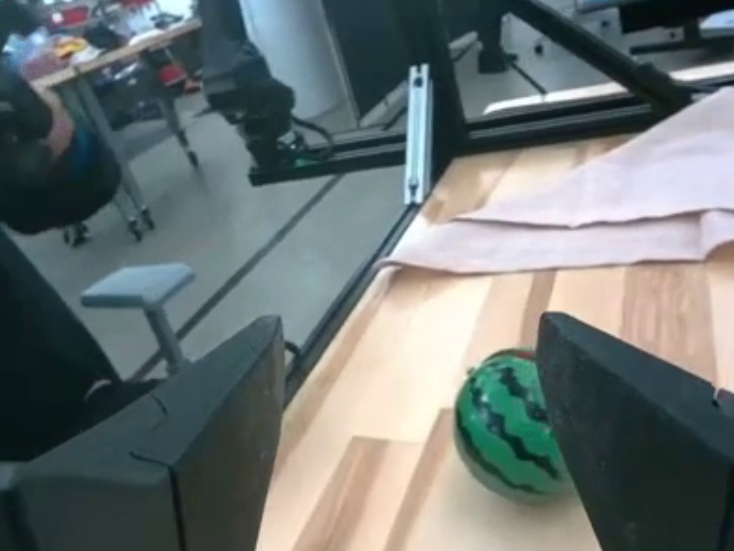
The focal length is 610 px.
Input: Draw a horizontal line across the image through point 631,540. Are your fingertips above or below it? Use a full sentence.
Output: The fingertips appear above point 631,540 in the image.
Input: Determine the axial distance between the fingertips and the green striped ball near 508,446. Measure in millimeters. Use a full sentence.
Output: Along the tool axis, the green striped ball near 508,446 sits beyond the tool tip by 98 millimeters.
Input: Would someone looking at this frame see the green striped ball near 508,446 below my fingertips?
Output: Yes.
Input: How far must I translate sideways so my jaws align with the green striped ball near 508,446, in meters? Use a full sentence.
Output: Lining my fingers up with the green striped ball near 508,446 takes a sideways move of 0.050 meters to the right.
